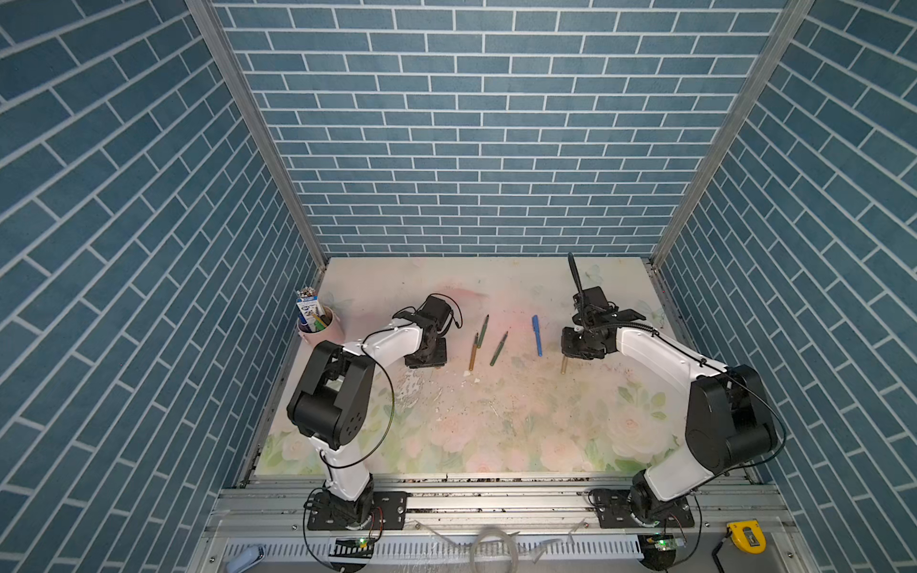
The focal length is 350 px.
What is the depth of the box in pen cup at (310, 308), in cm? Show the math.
Real size ~ 11.6 cm
Endpoints: (303, 287), (318, 330)
Apparent size = sqrt((318 - 303)**2 + (330 - 287)**2) = 46 px
Depth = focal length * real size / apparent size = 350 * 11.6 / 46 = 88.3 cm
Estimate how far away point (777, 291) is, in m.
0.78
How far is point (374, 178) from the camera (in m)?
1.02
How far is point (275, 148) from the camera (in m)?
0.95
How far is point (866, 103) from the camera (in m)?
0.60
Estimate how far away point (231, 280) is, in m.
0.80
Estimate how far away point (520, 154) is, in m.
0.97
